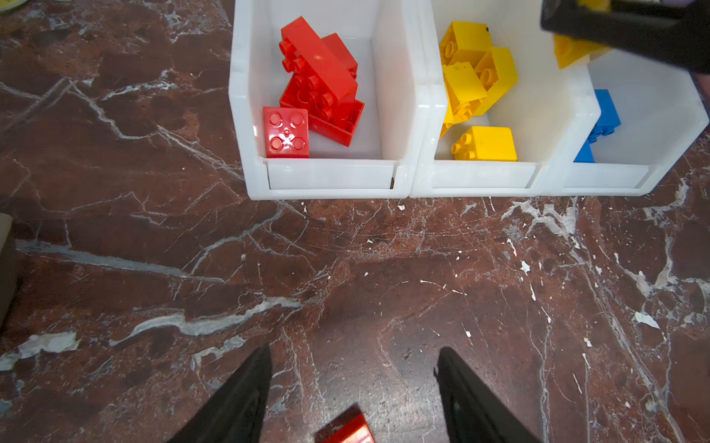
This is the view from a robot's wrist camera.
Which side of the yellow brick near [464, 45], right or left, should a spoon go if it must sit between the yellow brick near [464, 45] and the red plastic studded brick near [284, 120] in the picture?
left
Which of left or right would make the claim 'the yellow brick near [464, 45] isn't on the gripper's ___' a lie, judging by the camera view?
right
